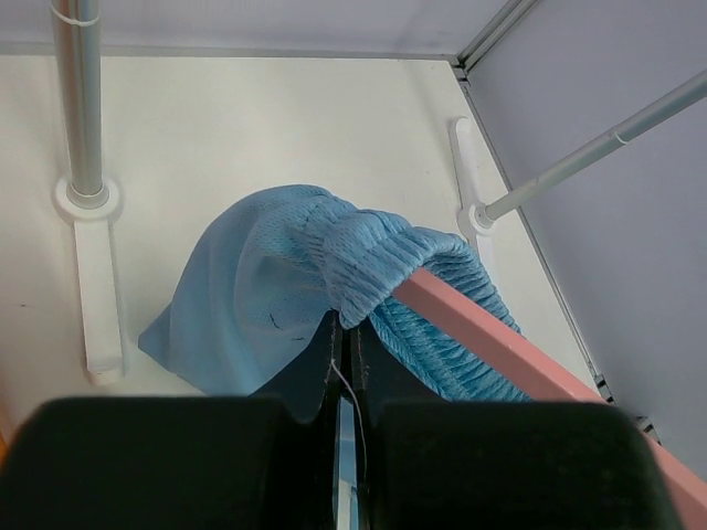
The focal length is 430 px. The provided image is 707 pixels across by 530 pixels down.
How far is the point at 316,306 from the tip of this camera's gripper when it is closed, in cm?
1.9

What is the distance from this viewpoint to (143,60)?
0.520m

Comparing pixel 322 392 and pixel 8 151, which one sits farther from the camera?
pixel 8 151

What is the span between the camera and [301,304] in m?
0.167

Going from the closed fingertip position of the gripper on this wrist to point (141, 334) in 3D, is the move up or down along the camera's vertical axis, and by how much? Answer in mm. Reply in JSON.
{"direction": "down", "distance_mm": 44}

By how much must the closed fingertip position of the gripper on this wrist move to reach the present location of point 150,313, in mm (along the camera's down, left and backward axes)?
(26, 206, -287)

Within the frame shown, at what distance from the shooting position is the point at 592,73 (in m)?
0.662

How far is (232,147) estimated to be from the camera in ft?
1.760

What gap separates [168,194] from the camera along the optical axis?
1.583 feet

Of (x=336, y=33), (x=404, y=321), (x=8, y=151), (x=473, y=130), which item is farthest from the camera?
(x=473, y=130)

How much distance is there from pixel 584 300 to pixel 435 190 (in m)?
0.351

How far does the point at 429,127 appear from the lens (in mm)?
709

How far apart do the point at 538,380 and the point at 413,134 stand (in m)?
0.610

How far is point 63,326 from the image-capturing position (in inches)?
15.71

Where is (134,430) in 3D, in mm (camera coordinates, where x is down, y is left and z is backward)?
(13, 17, -33)

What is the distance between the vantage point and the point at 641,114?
0.434m

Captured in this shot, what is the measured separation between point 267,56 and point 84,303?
414 millimetres

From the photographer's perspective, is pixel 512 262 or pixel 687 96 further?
pixel 512 262

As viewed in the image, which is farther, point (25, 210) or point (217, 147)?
point (217, 147)

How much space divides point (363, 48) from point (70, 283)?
1.818ft

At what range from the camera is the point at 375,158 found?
2.085ft

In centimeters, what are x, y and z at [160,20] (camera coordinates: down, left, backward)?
(-29.7, 23.2, -50.9)

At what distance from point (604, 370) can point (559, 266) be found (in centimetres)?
20.3

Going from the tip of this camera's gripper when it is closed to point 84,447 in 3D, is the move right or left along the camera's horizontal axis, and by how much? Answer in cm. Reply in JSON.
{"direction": "left", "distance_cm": 1.9}

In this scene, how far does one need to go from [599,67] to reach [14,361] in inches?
32.54

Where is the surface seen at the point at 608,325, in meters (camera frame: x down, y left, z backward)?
(0.098, -0.439, -0.742)

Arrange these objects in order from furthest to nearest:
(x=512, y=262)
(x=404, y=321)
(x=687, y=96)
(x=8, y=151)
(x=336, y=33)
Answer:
(x=512, y=262), (x=336, y=33), (x=8, y=151), (x=687, y=96), (x=404, y=321)
